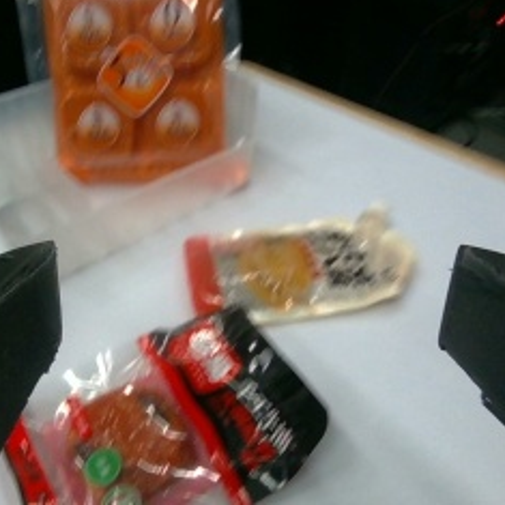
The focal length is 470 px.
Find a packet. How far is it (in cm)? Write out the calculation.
Pixel: (316, 269)
Edges: (189, 287), (413, 250)
Size in the image = sqrt((413 - 189)**2 + (287 - 250)**2) = 227 px
True size ~ 16.1 cm
Depth = focal length * true size / size in the image = 470 * 16.1 / 227 = 33.3 cm
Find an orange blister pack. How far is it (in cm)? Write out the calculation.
Pixel: (132, 37)
Edges: (53, 86), (221, 83)
Size in the image = sqrt((221 - 53)**2 + (86 - 83)**2) = 168 px
True size ~ 14.3 cm
Depth = focal length * true size / size in the image = 470 * 14.3 / 168 = 40.0 cm
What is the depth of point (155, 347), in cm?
28.3
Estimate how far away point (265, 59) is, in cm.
160.7
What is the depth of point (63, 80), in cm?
39.5
